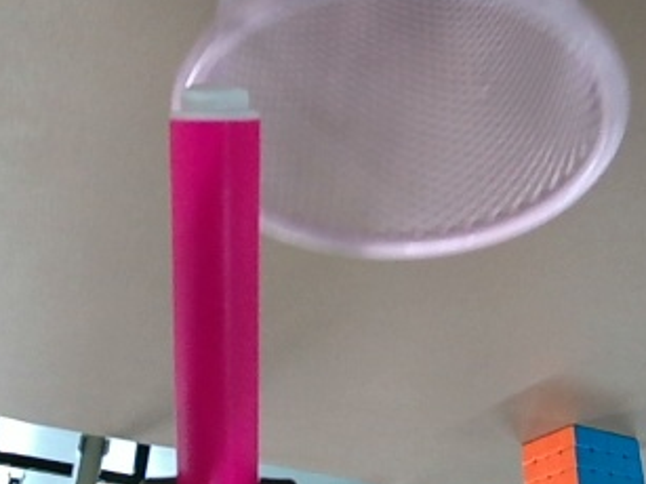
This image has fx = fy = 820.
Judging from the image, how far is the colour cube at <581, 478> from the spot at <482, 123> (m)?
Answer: 0.435
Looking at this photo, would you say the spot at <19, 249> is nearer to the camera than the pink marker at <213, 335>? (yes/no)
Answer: no
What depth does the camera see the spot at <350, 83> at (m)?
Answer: 0.210
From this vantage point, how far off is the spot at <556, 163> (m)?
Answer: 0.188
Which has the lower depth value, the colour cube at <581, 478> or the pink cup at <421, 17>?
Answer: pink cup
